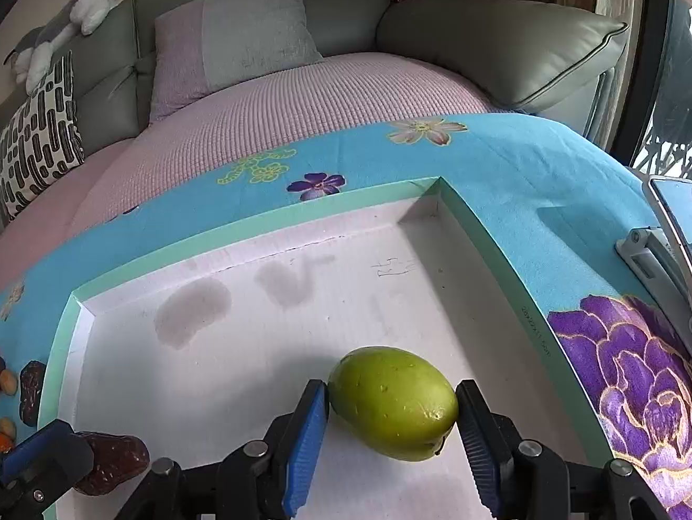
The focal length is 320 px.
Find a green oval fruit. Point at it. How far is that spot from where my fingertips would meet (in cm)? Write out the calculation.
Where the fingertips would meet: at (391, 393), depth ~ 12.9 cm
Green oval fruit: at (393, 404), depth ~ 9.9 cm
Ahead = object depth - fingertip depth = 9.9 - 12.9 = -3.0 cm
Right of the fingertips ~ 0.1 cm
Down from the fingertips ~ -0.5 cm
Total distance = sqrt(ahead**2 + right**2 + down**2) = sqrt((-3.0)**2 + 0.1**2 + (-0.5)**2) = 3.0 cm
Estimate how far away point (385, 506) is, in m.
0.111
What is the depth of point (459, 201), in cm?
17.5
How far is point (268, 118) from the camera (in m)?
0.346
